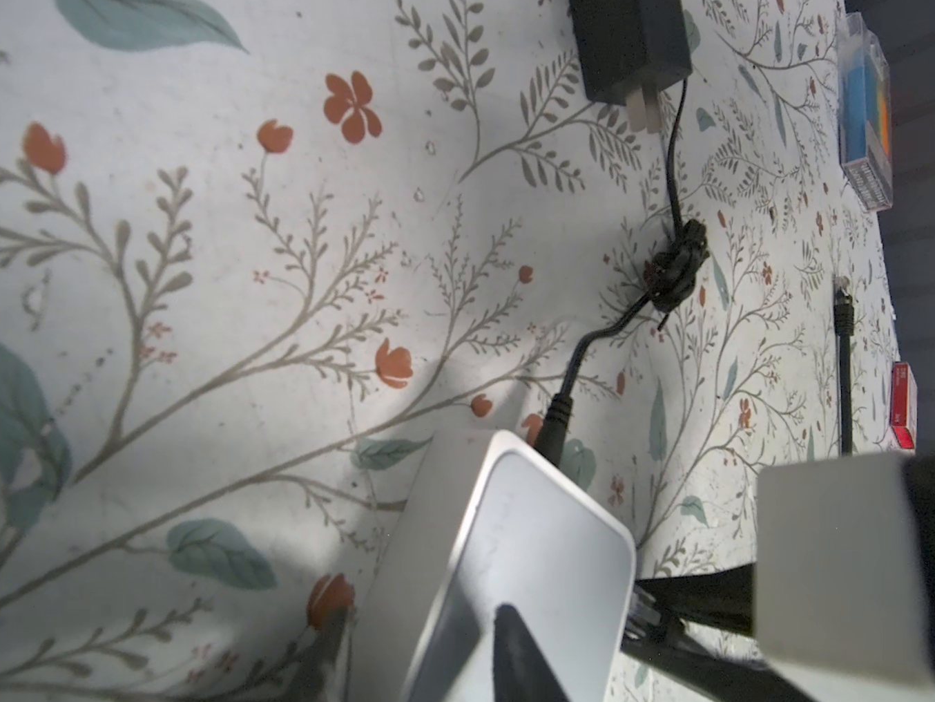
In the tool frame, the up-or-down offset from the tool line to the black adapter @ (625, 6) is 120 mm up.
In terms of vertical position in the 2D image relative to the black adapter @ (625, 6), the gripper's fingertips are further down.
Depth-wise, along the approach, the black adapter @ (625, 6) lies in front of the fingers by 132 mm.
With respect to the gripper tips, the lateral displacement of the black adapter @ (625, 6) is 73 mm right.
